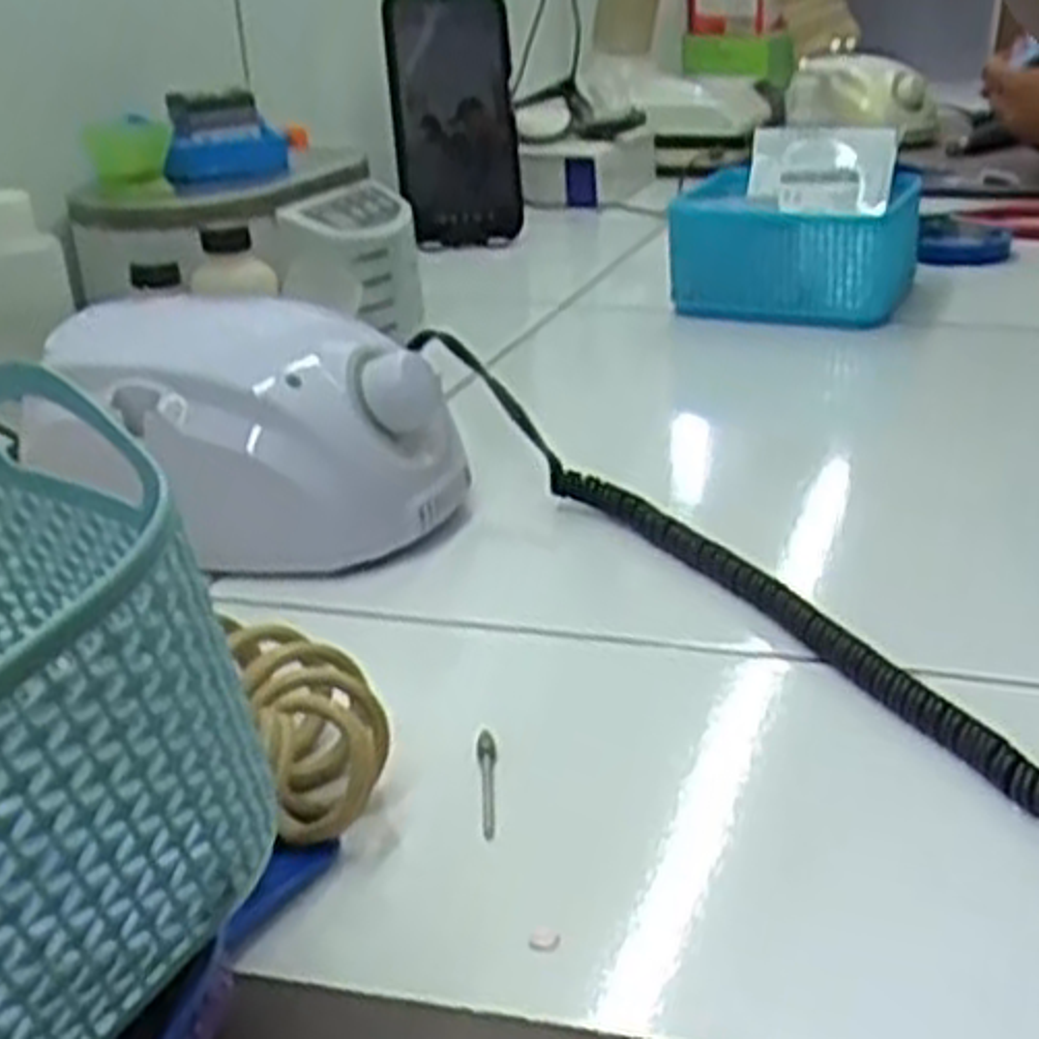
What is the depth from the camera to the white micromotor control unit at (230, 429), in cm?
50.2
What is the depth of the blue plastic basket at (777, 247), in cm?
84.2
